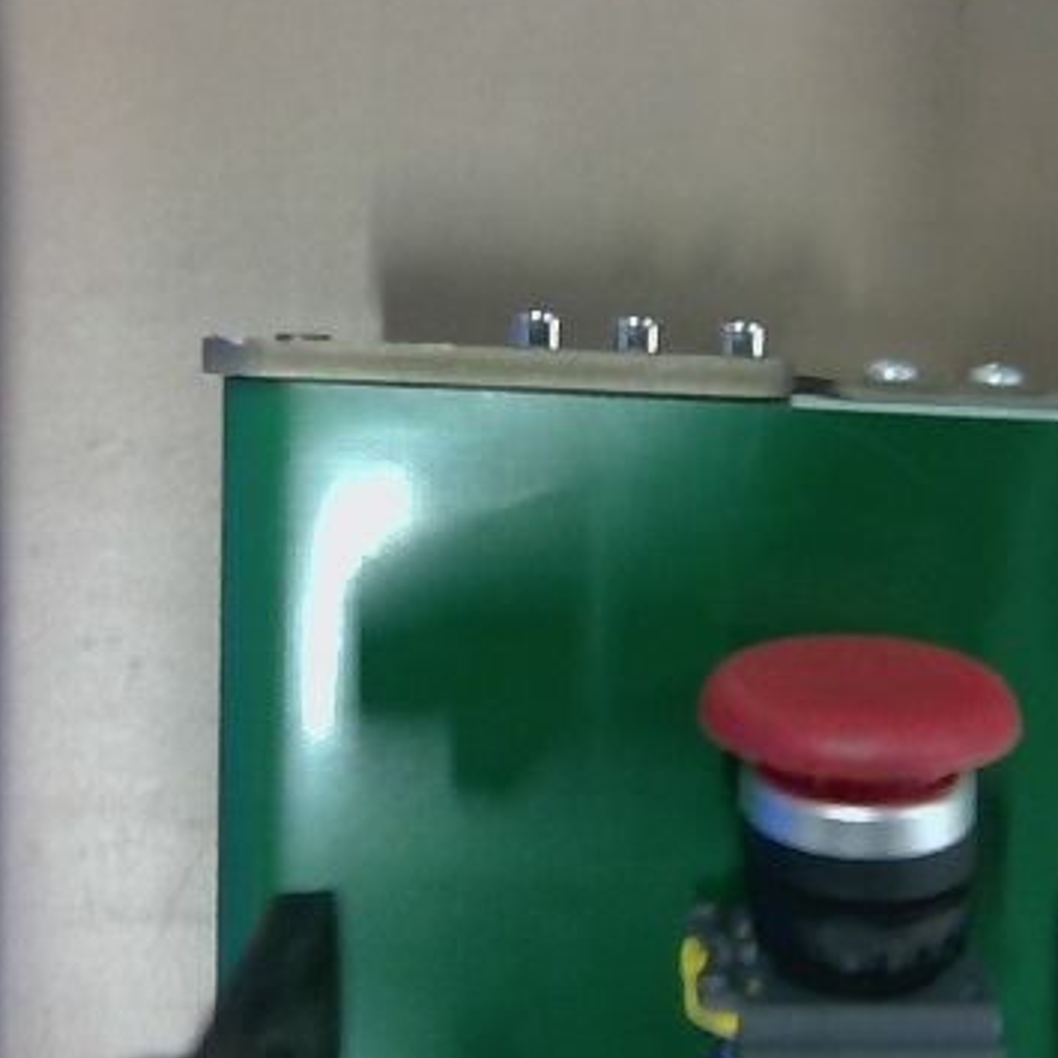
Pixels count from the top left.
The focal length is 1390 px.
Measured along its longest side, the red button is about 4.3 centimeters.
